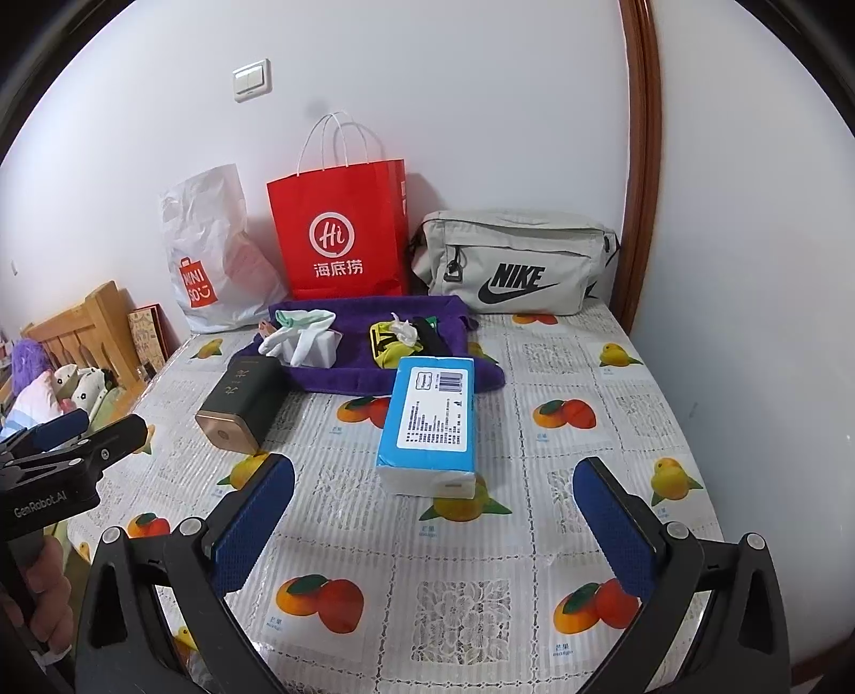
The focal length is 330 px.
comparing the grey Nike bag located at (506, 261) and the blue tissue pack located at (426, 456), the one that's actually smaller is the blue tissue pack.
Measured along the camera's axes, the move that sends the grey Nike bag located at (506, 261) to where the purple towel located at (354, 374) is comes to 23 cm to the left, 19 cm down and 11 cm back.
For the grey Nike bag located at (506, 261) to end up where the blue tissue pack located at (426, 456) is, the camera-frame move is 13 cm to the left, 26 cm down and 25 cm back.
